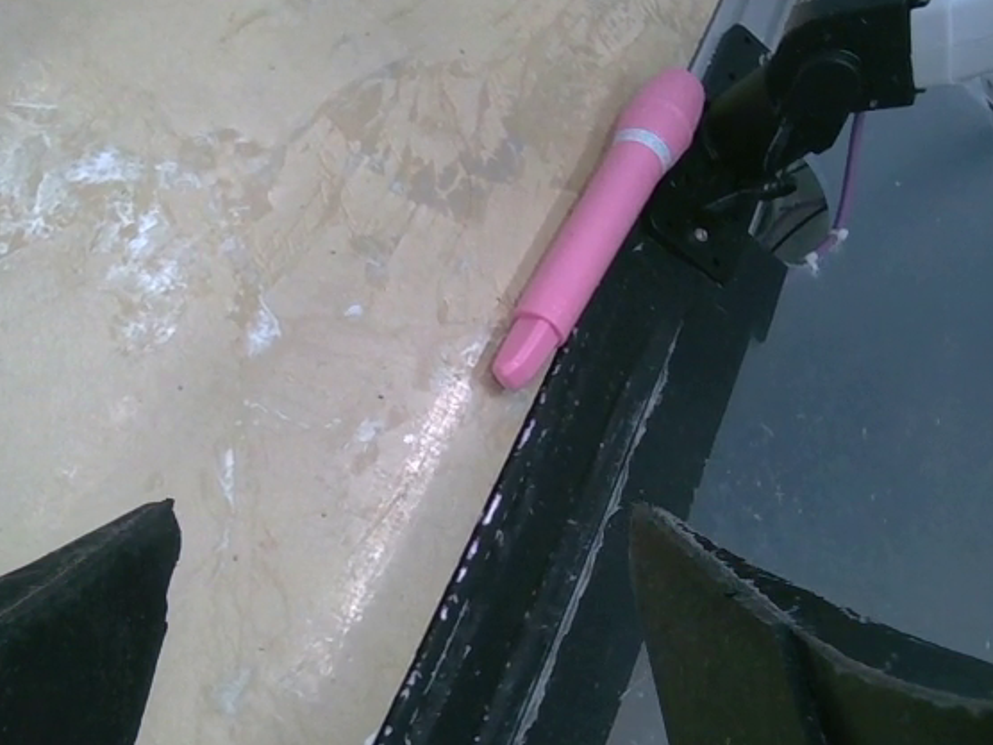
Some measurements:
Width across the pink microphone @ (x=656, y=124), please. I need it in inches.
The width across the pink microphone @ (x=656, y=124) works out to 1.3in.
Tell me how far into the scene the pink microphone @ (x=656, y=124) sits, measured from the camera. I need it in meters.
The pink microphone @ (x=656, y=124) is at a depth of 0.446m.
